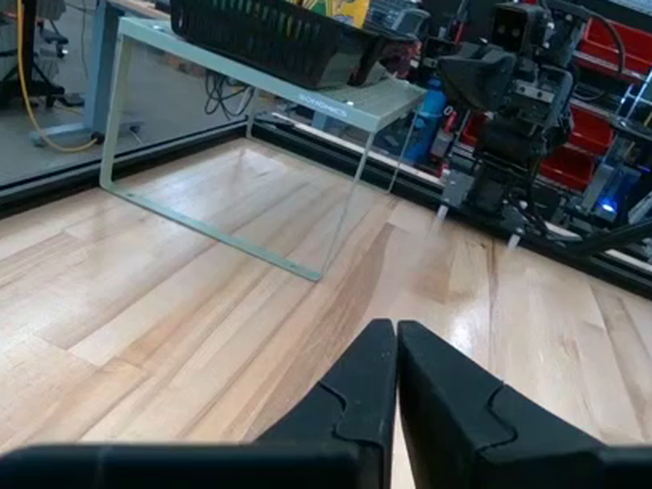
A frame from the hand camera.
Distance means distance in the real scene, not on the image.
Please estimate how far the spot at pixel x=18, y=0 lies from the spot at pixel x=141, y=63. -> approximately 1.32 m
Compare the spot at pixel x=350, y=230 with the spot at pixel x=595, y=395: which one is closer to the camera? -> the spot at pixel x=595, y=395
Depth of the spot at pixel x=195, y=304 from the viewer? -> approximately 0.38 m
